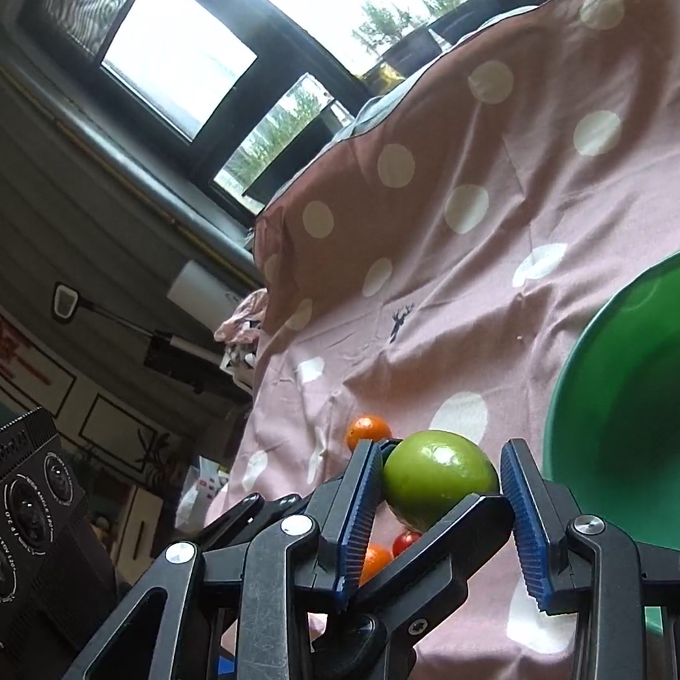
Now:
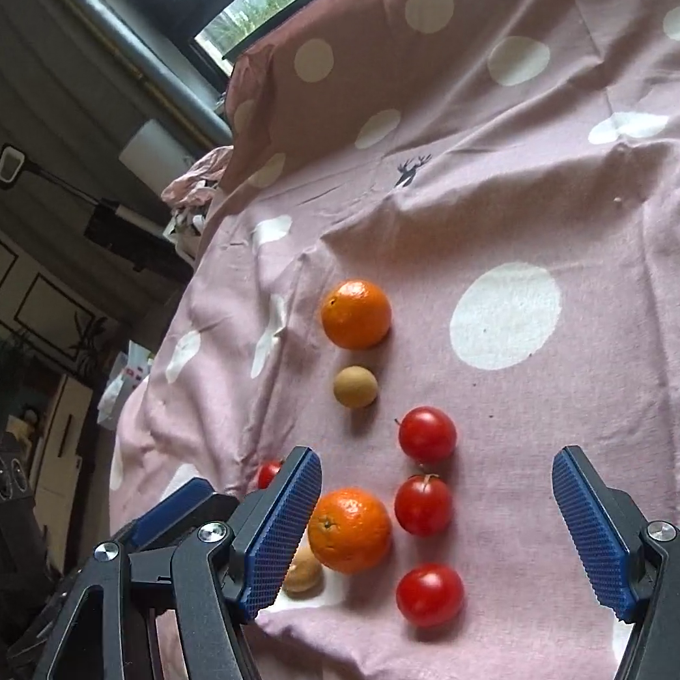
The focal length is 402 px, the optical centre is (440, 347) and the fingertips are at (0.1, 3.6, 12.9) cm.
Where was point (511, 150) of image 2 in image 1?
[462, 300]
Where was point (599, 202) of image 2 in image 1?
[509, 342]
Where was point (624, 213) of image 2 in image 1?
[525, 347]
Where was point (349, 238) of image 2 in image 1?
[361, 382]
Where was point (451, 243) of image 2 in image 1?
[423, 382]
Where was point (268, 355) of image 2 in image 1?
[317, 468]
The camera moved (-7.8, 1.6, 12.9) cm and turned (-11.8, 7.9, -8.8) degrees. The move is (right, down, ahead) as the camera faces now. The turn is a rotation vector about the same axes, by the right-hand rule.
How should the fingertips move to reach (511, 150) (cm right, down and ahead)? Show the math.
Same point in image 1: (462, 300)
Lens distortion: too large to triangulate
Estimated depth ~ 28.8 cm
Right of the camera ~ 5.6 cm
Down from the camera ~ -15.6 cm
From the fingertips = (right, down, depth) - fingertips = (5.6, -15.6, 28.8) - (0.1, 3.6, 12.9) = (5.5, -19.2, 15.9) cm
Between the fingers? no
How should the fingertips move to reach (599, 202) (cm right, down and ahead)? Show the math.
Same point in image 1: (509, 342)
Lens distortion: too large to triangulate
Estimated depth ~ 21.8 cm
Right of the camera ~ 9.6 cm
Down from the camera ~ -8.7 cm
From the fingertips = (right, down, depth) - fingertips = (9.6, -8.7, 21.8) - (0.1, 3.6, 12.9) = (9.5, -12.3, 8.9) cm
Between the fingers? no
